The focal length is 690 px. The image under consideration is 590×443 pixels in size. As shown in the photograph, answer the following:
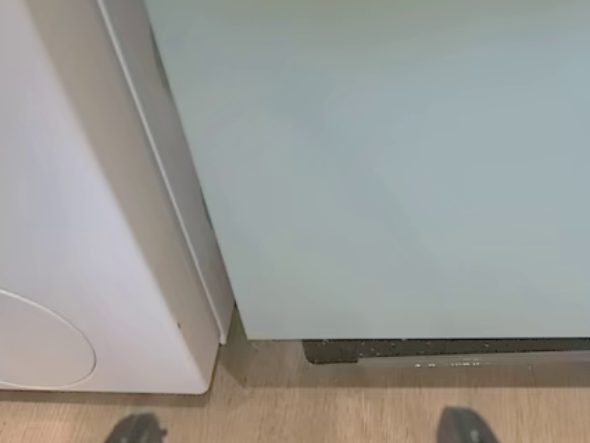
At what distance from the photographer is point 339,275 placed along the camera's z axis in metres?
0.32

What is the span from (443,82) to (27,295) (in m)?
0.23

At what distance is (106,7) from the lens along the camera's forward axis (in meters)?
0.24

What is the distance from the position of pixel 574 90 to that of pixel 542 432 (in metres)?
0.24

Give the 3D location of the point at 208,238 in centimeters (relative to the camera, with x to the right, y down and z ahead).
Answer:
(-4.1, 0.9, 32.5)

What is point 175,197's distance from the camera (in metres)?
0.29

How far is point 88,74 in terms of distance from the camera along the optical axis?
25.7 cm

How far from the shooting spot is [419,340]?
36.2cm

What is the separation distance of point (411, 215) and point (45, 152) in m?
0.15

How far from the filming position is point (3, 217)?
0.30 meters

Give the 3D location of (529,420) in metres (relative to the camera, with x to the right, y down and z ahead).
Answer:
(0.144, 0.122, 0.403)

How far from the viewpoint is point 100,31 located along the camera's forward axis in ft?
0.83

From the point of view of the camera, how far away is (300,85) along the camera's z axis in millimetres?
246

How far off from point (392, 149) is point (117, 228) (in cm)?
12.6

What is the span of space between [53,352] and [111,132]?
0.562ft

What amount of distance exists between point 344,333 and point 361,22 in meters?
0.17

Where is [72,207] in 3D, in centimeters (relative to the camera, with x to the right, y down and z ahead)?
(-9.5, -0.5, 29.5)

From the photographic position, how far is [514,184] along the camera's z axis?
10.67 inches
